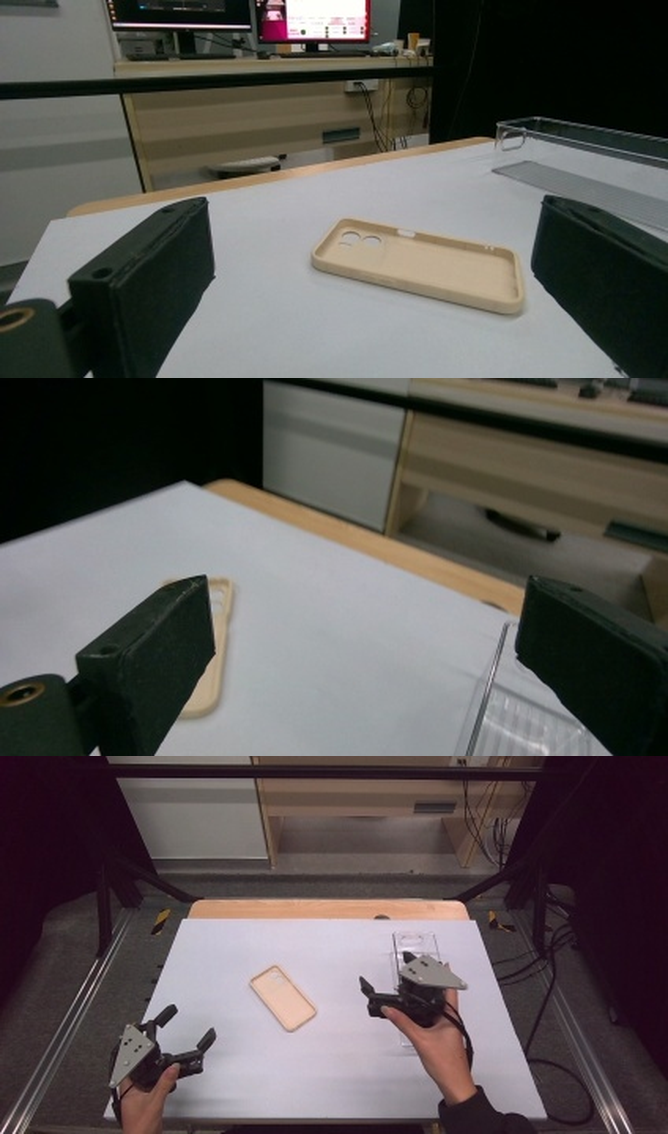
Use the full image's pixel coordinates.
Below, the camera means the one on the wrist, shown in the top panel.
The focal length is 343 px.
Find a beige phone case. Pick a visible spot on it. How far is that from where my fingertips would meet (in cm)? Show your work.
Where the fingertips would meet: pixel (363, 211), depth ≈ 11.4 cm
Beige phone case: pixel (421, 268), depth ≈ 29.1 cm
Forward = object depth − fingertip depth = 29.1 − 11.4 = 17.7 cm
Right of the fingertips ≈ 6.4 cm
Down from the fingertips ≈ 6.0 cm
Distance = √(forward² + right² + down²) = √(17.7² + 6.4² + 6.0²) = 19.8 cm
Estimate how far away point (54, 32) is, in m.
1.058
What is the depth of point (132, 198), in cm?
47.1
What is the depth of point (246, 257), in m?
0.309
